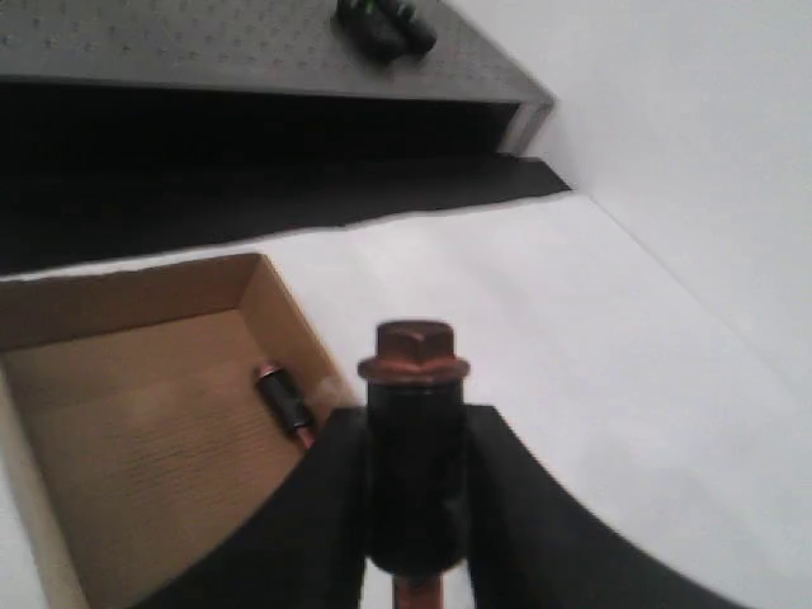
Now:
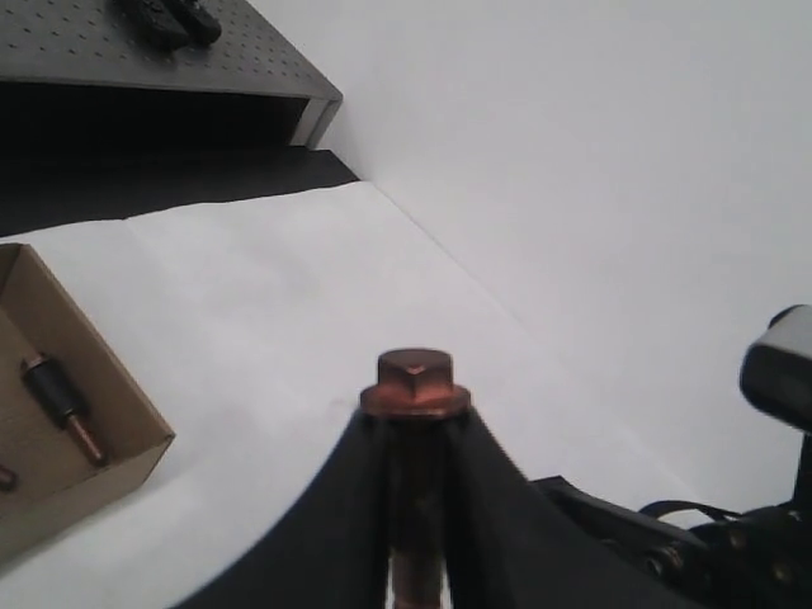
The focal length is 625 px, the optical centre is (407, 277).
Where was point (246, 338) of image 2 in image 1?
hidden
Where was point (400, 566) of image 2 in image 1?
moved
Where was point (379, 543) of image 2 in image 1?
on the gripper
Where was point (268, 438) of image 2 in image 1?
hidden
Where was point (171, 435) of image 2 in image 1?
hidden
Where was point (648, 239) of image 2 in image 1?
out of view
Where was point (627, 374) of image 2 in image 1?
out of view
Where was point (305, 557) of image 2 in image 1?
on the gripper
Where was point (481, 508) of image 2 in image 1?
on the gripper
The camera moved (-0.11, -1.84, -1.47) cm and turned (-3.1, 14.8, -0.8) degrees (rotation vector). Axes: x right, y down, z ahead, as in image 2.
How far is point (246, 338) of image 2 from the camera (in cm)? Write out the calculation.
Same point in image 1: hidden, so can't triangulate
Depth by eye ≈ 47.6 cm
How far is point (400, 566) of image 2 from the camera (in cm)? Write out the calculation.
Same point in image 1: it moved, so can't triangulate
Depth by eye ≈ 10.6 cm
